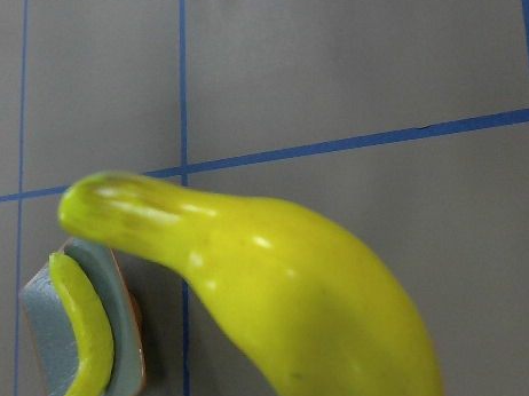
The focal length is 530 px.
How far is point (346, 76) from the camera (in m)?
0.490
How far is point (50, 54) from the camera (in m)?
0.822
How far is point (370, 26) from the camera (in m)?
0.478
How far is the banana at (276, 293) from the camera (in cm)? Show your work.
Actual size ≈ 3.8 cm
Opposite edges: (234, 341), (337, 225)
Size in the image = √((337 − 234)² + (341 − 225)²) = 155 px
Distance from the camera = focal length × actual size ÷ size in the image = 530 × 3.8 ÷ 155 = 13.0 cm
